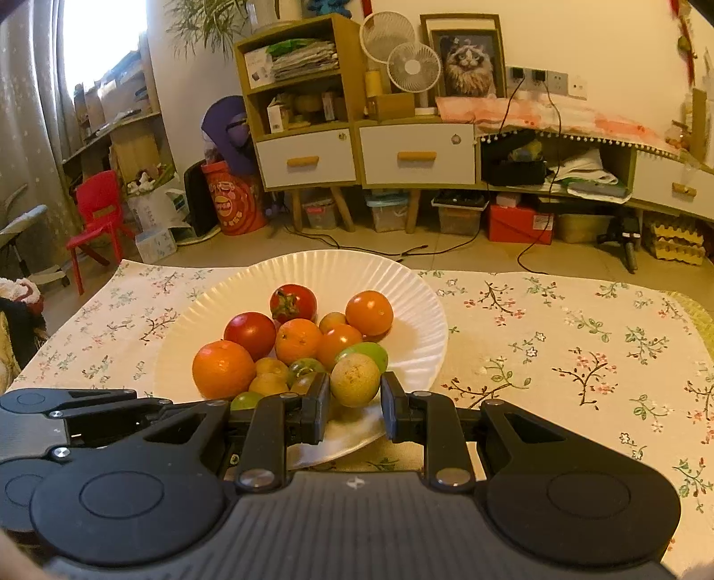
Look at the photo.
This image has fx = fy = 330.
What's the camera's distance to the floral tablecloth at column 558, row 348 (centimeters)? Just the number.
20.9
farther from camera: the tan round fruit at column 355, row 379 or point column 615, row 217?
point column 615, row 217
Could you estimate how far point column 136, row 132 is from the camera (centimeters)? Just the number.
130.8
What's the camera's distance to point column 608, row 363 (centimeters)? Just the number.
18.7
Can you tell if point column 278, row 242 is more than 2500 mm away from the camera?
Nope.
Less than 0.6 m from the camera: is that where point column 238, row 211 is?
Nope.
